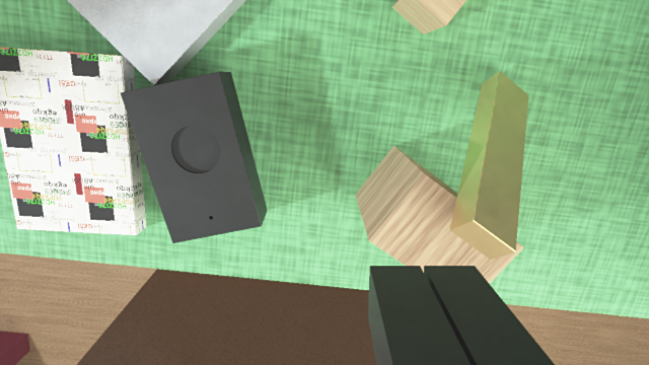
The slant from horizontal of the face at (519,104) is 49°.
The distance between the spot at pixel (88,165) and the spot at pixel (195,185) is 12.8 centimetres.
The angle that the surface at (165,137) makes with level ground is 0°.
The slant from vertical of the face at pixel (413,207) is 90°.
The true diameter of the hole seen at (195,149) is 5.1 centimetres.
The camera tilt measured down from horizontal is 74°.
